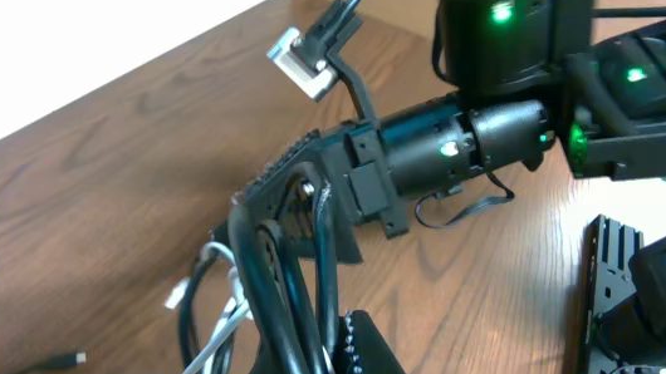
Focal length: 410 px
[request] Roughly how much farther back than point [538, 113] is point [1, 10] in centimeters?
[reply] 24
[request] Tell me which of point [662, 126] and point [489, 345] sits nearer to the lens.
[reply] point [662, 126]
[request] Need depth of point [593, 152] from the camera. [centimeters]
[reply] 21
